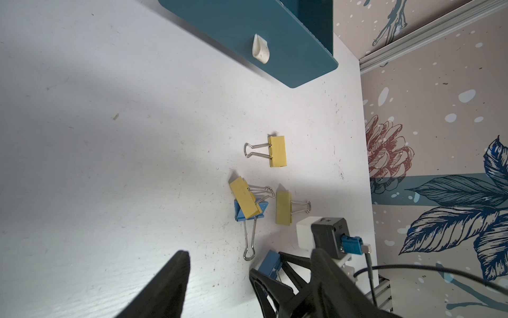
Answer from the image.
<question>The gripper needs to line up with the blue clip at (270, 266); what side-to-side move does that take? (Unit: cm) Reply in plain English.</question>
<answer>3.0 cm to the right, roughly.</answer>
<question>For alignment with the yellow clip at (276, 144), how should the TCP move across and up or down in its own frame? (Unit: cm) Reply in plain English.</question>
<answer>It's 4.5 cm to the right and 3.7 cm down.</answer>
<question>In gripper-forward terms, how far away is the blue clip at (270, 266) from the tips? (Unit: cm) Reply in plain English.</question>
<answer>Estimated 10.4 cm.</answer>
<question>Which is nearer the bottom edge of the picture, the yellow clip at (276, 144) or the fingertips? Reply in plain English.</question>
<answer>The fingertips are nearer the bottom of the picture than the yellow clip at (276, 144).</answer>
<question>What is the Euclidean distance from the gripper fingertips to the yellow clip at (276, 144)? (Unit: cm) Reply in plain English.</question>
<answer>23.4 cm.</answer>
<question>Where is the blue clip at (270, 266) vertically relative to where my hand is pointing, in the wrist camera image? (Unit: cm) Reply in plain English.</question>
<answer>Move 17.0 cm down.</answer>
